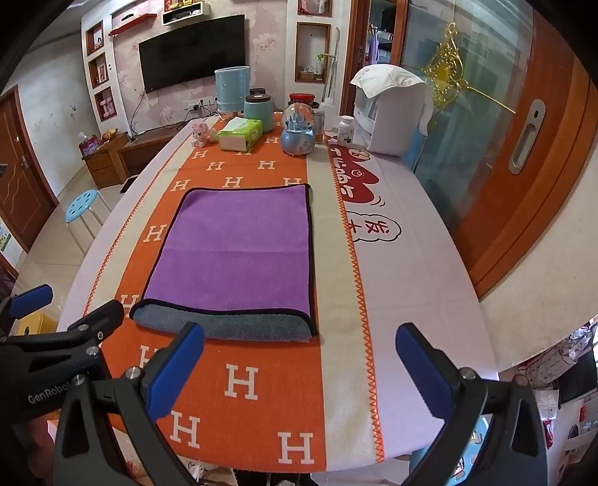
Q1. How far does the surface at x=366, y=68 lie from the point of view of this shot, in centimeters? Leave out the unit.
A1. 58.2

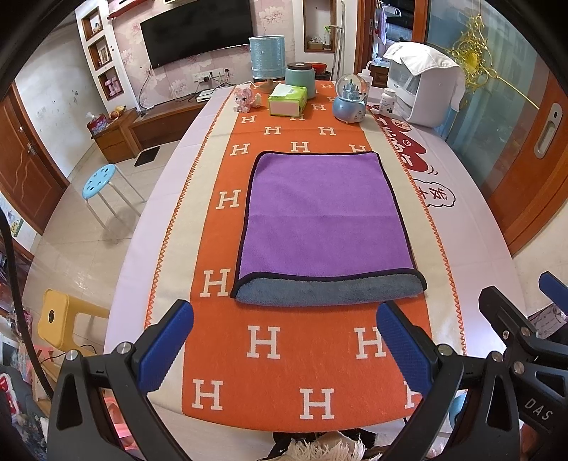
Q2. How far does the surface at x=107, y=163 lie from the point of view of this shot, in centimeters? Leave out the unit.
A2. 194.7

